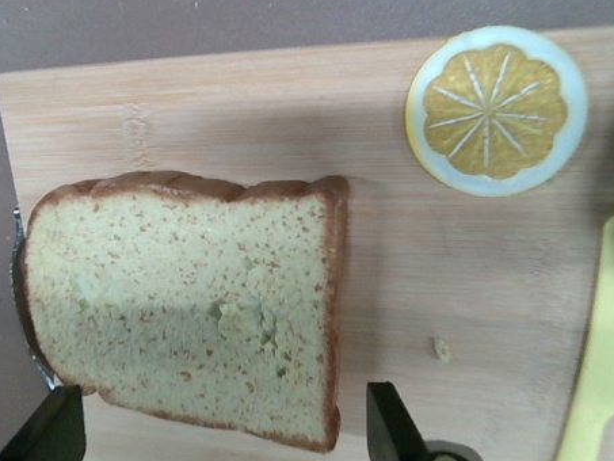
(1) is the point at (153,358) further away than 37 cm from cam
Write 1 for yes and 0 for no.
Solution: 0
(2) The point at (49,359) vs the point at (473,183): is the first one nearer the camera? Write 1 for yes and 0 for no.
Solution: 0
(3) Estimate the distance from the camera to the point at (88,98). Report lengths in centimetres. Tell me briefly.
Solution: Somewhere near 21.4 cm.
